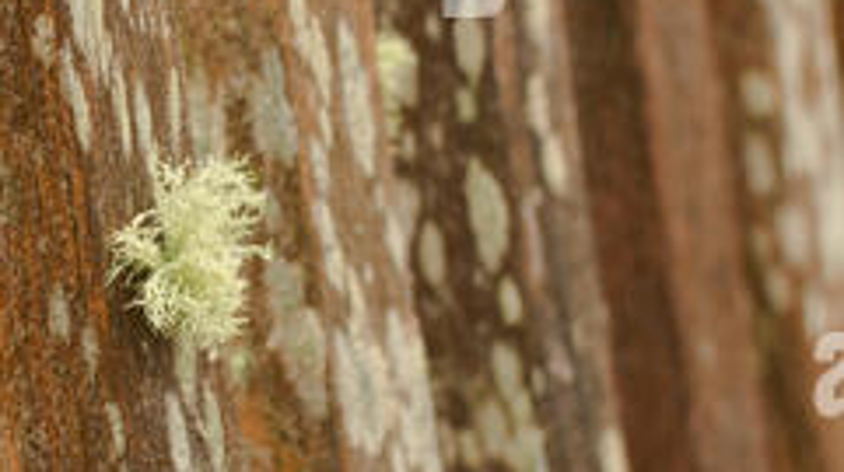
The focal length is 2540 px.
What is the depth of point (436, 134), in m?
0.63
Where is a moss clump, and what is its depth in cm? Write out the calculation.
Pixel: (190, 253)
Edge pixels: (176, 340), (211, 159)
Size in the image = sqrt((211 - 176)^2 + (340 - 159)^2) = 184 px
Physical size ≈ 3.8 cm
Depth = focal length * physical size / size in the image = 2540 * 3.8 / 184 = 52.5 cm
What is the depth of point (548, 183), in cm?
64.3
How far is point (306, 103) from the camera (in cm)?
57.0
